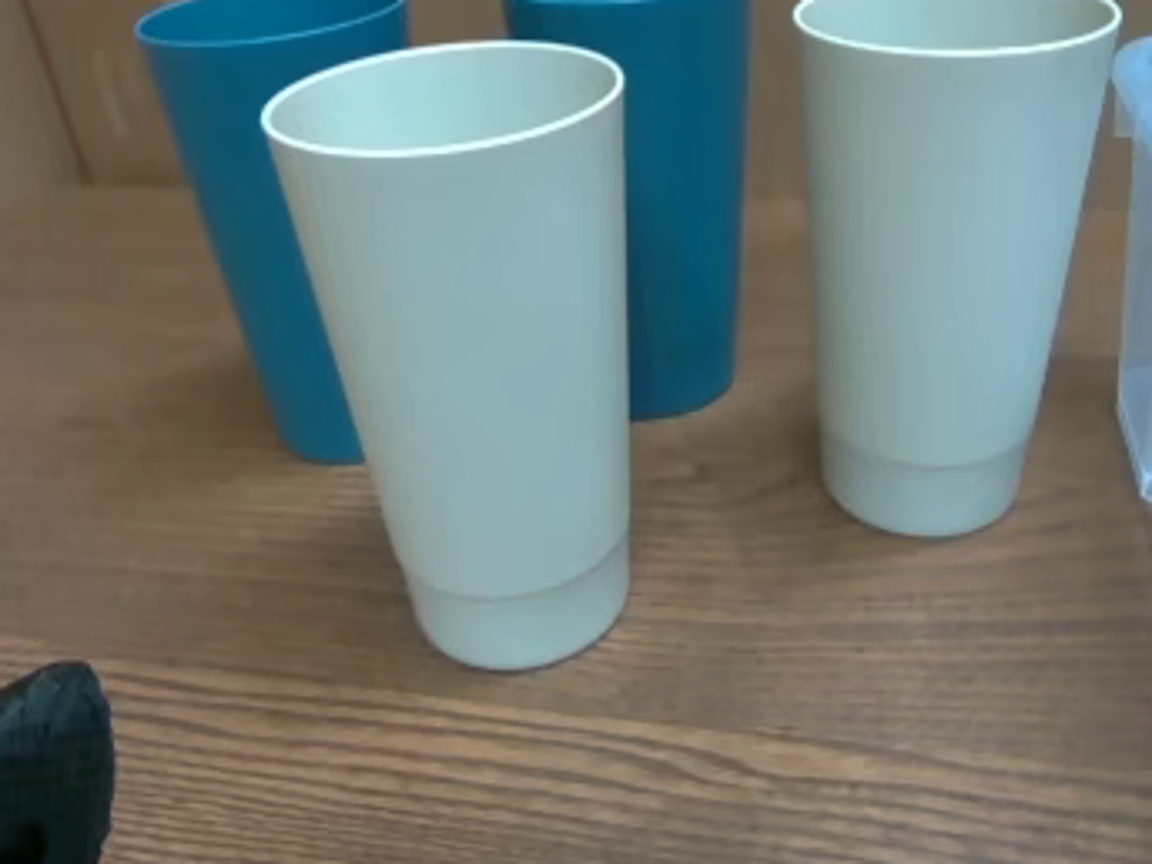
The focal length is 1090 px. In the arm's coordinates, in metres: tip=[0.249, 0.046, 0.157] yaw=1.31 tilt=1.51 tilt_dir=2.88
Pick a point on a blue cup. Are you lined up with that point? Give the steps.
Blue cup: at (654, 35)
Where the gripper would land if lowered vertically: below the image
Offset right in the image ≈ -0.001 m
Offset up in the image ≈ 0.286 m
Image right, in the arm's axes = (cos(yaw), sin(yaw)) = (cos(1.31), sin(1.31)) = (0.258, 0.966)
Image up, in the arm's axes = (-sin(yaw), cos(yaw)) = (-0.966, 0.258)
Move = offset right * image right + offset up * image up = -0.001 * (0.258, 0.966) + 0.286 * (-0.966, 0.258) = (-0.277, 0.073) m
Target = tip + move = (0.249, 0.046) + (-0.277, 0.073) = (-0.028, 0.119) m
Length of the move = sqrt((-0.277)^2 + 0.073^2) = 0.286 m
Lined up (within 0.02 m)? 0.286 >= 0.02, so no
